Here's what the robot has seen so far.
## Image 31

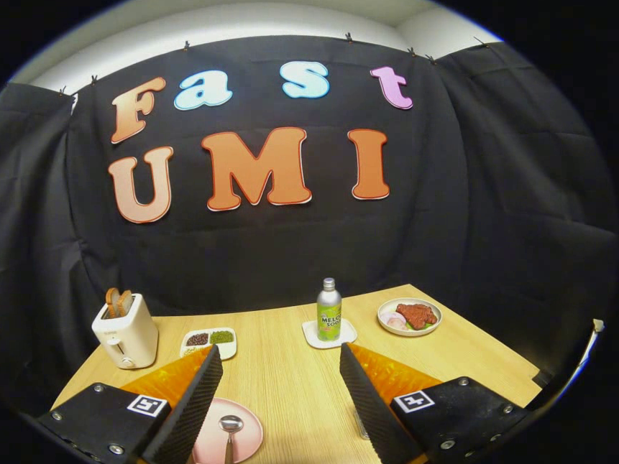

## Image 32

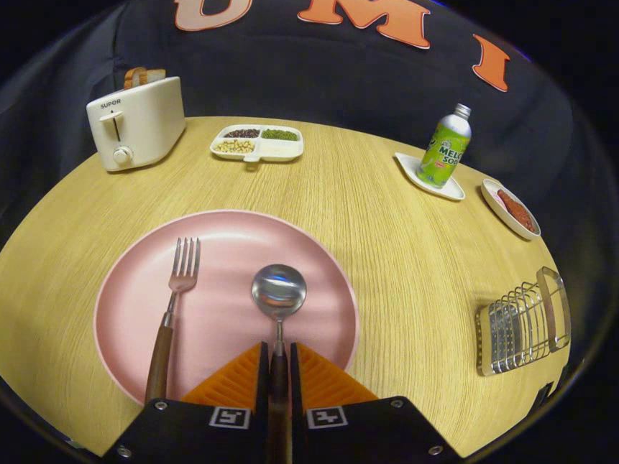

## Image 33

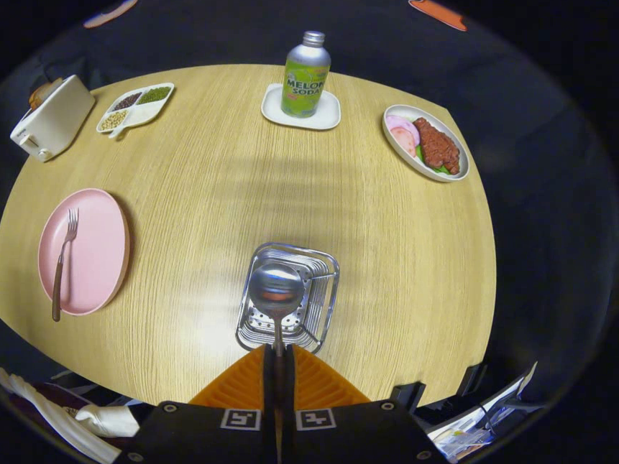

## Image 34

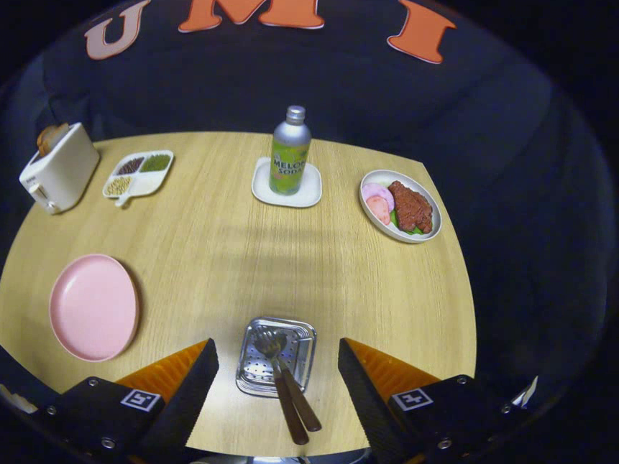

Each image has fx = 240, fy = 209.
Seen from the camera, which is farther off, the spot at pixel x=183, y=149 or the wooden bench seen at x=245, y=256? It would be the spot at pixel x=183, y=149.
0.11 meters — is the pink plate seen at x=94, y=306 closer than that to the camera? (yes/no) no
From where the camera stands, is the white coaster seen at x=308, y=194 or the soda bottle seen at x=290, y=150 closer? The soda bottle is closer.
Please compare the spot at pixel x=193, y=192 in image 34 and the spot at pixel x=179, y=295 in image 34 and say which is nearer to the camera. Pretty sure it's the spot at pixel x=179, y=295 in image 34.
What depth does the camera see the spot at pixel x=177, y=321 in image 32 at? Approximately 0.151 meters.
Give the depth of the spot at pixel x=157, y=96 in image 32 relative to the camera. I'd say 0.238 meters.
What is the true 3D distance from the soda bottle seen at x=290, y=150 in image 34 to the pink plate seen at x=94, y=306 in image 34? roughly 0.432 meters
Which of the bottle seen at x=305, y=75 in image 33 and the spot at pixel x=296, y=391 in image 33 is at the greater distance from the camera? Farther: the bottle seen at x=305, y=75 in image 33
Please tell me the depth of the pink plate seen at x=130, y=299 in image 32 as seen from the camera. Its depth is about 0.146 meters.
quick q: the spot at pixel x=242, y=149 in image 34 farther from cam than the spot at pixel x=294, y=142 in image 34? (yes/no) yes
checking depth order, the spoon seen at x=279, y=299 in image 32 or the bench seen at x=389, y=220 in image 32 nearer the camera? The spoon, by the look of it.
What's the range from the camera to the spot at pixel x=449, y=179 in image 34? Close to 0.762 meters.
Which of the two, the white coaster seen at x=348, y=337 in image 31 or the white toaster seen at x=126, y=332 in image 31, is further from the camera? Probably the white coaster.
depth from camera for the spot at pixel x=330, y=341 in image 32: It's roughly 0.159 meters from the lens.
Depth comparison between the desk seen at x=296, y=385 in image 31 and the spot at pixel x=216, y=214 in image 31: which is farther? The spot at pixel x=216, y=214 in image 31 is further away.
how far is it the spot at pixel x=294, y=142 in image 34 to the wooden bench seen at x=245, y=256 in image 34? Straight line: 0.216 meters.
